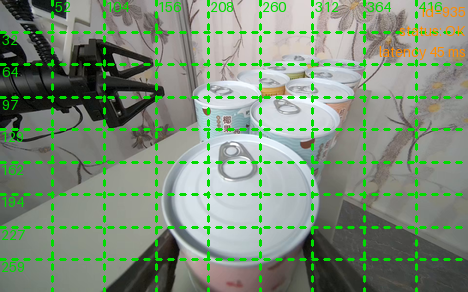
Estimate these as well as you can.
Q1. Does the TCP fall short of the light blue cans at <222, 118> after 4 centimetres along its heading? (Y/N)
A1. Y

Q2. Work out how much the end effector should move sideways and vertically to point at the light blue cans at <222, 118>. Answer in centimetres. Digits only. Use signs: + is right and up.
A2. [-1.5, 3.3]

